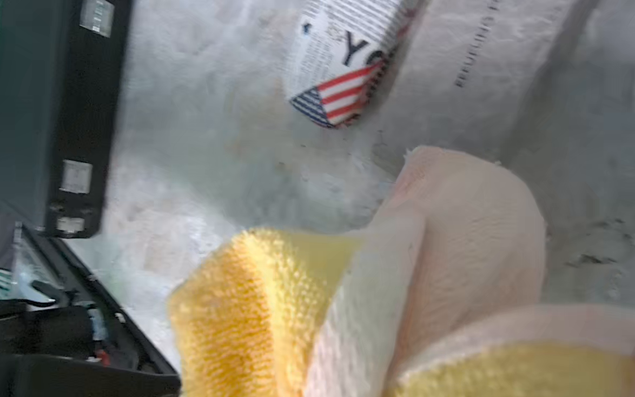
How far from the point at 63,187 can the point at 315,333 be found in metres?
0.474

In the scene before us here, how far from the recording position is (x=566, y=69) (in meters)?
0.188

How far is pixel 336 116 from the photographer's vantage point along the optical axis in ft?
0.802

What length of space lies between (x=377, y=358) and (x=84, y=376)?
0.145 metres

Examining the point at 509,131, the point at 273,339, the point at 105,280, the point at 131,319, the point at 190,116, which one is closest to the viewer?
the point at 273,339

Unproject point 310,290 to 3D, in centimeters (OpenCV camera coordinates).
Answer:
(-0.1, 1.6, 6.6)

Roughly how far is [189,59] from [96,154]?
0.559ft

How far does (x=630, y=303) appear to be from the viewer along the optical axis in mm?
157

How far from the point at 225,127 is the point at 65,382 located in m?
0.238

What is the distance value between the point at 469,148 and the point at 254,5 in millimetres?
239

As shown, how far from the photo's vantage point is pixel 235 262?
7.7cm

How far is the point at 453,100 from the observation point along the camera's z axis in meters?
0.188

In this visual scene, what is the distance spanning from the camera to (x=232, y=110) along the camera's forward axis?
34.0cm

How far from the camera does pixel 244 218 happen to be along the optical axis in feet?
1.042

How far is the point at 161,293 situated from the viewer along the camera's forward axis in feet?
1.259

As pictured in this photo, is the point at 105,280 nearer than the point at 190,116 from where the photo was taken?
No

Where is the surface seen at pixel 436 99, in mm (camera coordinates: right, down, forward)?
(62, -47, 193)

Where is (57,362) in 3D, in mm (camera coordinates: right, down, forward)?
(-103, 61, 144)

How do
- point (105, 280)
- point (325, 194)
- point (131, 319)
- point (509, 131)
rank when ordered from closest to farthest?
point (509, 131), point (325, 194), point (131, 319), point (105, 280)

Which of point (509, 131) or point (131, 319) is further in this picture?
point (131, 319)

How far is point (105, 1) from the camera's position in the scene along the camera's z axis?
432 millimetres

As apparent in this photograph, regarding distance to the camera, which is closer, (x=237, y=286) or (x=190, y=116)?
(x=237, y=286)

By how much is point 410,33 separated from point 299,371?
0.233 metres
